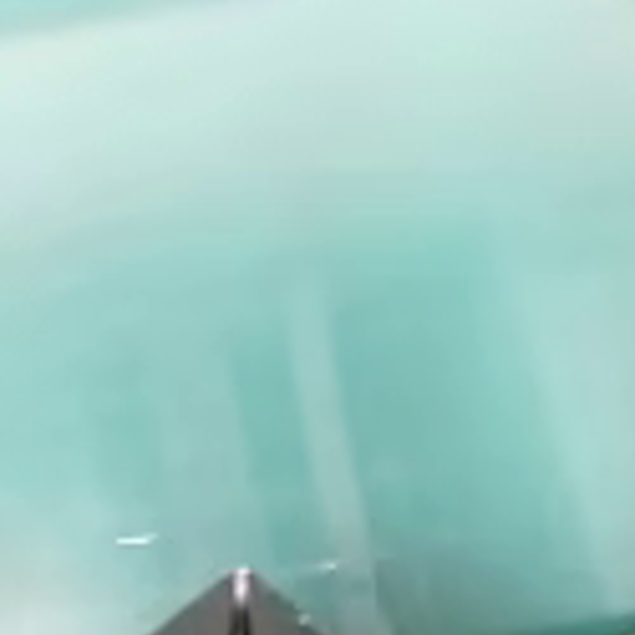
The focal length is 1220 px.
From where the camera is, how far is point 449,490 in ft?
1.616

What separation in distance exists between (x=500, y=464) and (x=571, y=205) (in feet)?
0.411

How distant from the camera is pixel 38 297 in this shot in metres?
0.512

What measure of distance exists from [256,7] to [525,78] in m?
0.128

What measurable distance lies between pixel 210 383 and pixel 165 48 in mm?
165

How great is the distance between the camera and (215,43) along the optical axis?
1.870ft

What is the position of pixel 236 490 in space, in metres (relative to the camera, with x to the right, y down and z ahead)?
(-0.033, 0.069, 0.486)

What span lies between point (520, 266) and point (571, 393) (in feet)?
0.199

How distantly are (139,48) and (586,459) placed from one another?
27.1 cm

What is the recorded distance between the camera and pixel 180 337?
1.673 feet

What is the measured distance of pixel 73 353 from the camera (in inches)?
19.82

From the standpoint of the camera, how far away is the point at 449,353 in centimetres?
51.6

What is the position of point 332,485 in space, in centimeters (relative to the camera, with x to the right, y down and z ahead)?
(0.6, 6.8, 49.0)

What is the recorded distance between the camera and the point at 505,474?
497mm

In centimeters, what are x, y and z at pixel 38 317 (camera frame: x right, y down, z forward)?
(-11.7, 0.0, 50.8)

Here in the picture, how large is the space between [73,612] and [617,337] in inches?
9.94

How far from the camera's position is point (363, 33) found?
57.8 centimetres

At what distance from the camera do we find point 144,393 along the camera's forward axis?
1.637 ft
